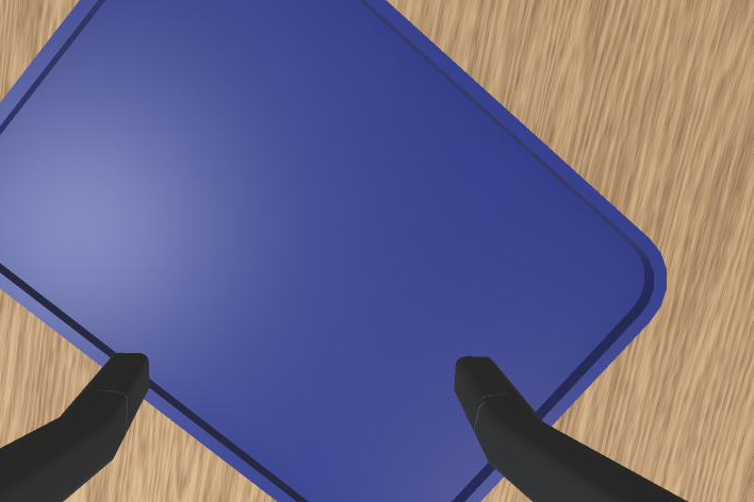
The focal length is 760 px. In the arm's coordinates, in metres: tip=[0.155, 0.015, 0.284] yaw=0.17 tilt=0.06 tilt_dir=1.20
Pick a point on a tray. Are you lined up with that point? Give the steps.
Tray: pixel (297, 234)
Spot straight below the gripper: (290, 233)
Error right in the image: about 0.004 m
Error up in the image: about -0.001 m
Image right, in the arm's axes = (cos(yaw), sin(yaw)) = (cos(0.17), sin(0.17)) = (0.986, 0.169)
Image up, in the arm's axes = (-sin(yaw), cos(yaw)) = (-0.169, 0.986)
Move = error right * image right + error up * image up = 0.004 * (0.986, 0.169) + (-0.001) * (-0.169, 0.986) = (0.004, 0.000) m
Target = tip + move = (0.155, 0.015) + (0.004, 0.000) = (0.159, 0.015) m
Distance to move = sqrt(0.004^2 + 0.000^2) = 0.004 m
Lined up (within 0.02 m)? 0.004 < 0.02, so yes
